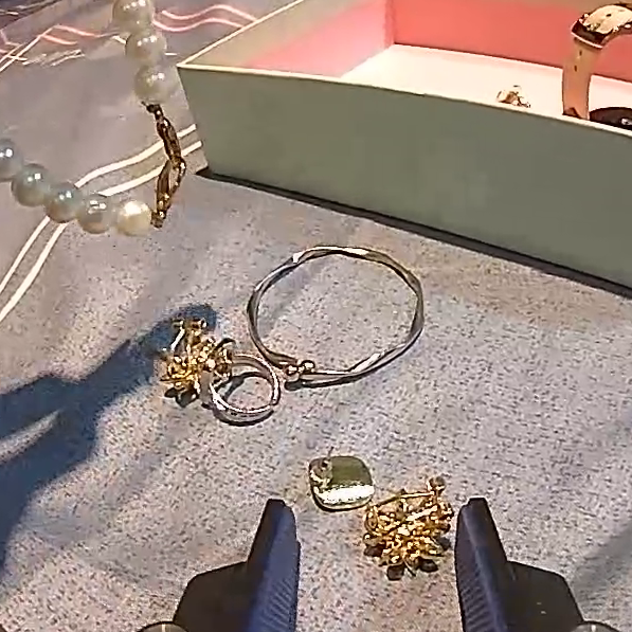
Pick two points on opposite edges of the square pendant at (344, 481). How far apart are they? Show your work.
Physical size ≈ 1.4 cm
Endpoints: (309, 487), (373, 478)
Apparent size = √((373 - 309)² + (487 - 478)²) = 65 px
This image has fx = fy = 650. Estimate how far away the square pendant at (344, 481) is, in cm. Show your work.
Depth = focal length · physical size / apparent size = 650 · 1.4 / 65 = 14.0 cm
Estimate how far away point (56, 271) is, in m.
0.211
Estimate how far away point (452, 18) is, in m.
0.299
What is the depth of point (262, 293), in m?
0.191
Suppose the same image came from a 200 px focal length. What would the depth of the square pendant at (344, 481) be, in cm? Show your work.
Depth = focal length · physical size / apparent size = 200 · 1.4 / 65 = 4.3 cm
